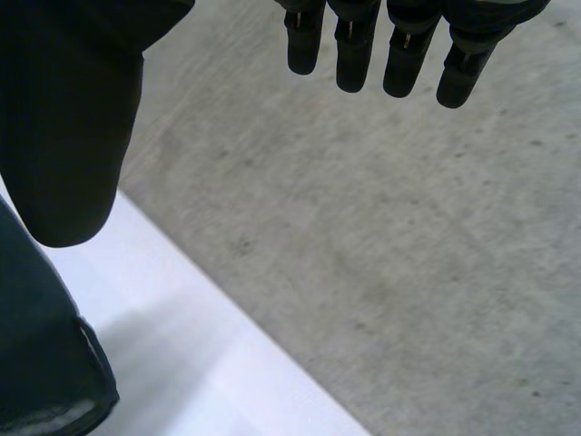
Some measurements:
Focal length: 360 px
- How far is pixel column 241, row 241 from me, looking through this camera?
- 52.7 cm
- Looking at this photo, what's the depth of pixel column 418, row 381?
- 50.6 cm
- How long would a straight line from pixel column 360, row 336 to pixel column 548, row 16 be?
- 48.1 cm
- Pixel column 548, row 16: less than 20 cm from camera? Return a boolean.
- false
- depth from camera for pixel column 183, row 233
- 53.9 cm
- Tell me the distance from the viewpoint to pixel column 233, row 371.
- 39.8 cm
